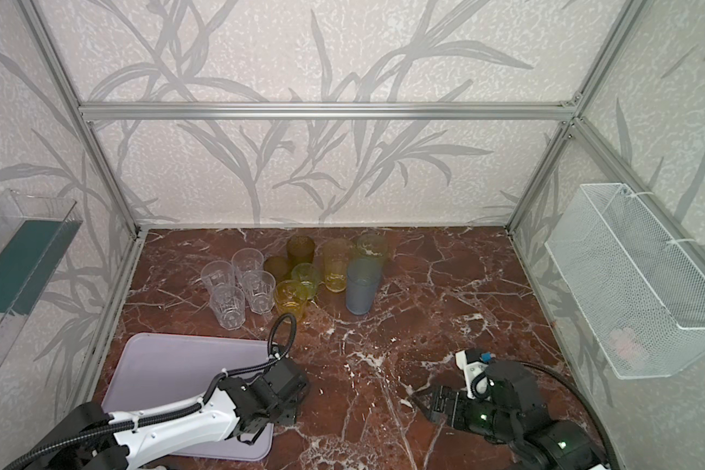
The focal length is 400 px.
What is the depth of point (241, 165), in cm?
111.4
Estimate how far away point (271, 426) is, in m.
0.837
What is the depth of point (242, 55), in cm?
89.1
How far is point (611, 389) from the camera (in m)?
0.895
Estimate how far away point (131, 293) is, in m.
1.087
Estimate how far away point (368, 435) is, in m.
0.848
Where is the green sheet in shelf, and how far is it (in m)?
(24, 274), 0.648 m
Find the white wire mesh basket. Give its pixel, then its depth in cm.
(642, 321), 78.4 cm
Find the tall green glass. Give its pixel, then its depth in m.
(373, 243), 1.226 m
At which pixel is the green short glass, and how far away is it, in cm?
(306, 276), 106.3 cm
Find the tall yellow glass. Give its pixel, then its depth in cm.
(335, 261), 101.4 cm
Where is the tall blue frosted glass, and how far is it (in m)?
(363, 283), 1.000 m
